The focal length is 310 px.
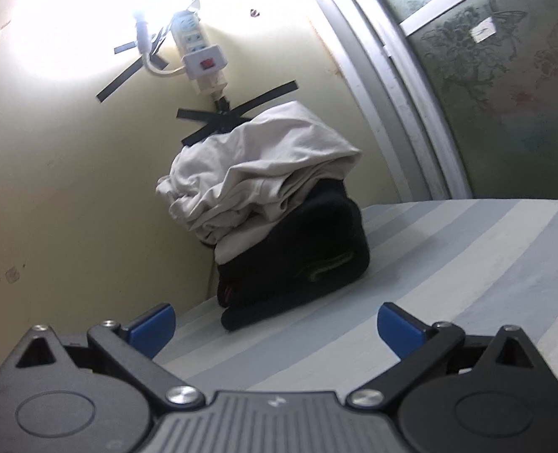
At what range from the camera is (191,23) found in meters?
0.442

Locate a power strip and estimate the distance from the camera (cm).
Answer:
[200, 52], 42.9 cm

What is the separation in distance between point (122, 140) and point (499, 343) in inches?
21.72

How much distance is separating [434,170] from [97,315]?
26.17 inches

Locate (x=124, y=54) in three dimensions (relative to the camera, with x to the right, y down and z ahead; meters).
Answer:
(-0.284, -0.320, 0.458)

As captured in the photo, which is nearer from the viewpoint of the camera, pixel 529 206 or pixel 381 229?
pixel 529 206

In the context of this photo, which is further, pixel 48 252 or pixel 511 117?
pixel 48 252

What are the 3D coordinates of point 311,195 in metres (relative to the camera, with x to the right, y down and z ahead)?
(0.032, -0.030, 0.304)

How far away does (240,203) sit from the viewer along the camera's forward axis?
33.6 centimetres

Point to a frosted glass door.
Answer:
(512, 79)

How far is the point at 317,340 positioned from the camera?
23.1cm

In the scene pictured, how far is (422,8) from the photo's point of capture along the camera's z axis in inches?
12.43

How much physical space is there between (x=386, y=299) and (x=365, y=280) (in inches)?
2.03

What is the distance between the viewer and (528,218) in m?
0.214

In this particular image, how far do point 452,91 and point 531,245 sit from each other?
11.20 inches

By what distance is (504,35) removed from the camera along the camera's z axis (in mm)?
233

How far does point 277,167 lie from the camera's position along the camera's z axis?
0.307 meters

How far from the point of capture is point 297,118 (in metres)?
0.325

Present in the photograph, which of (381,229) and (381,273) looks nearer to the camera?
(381,273)
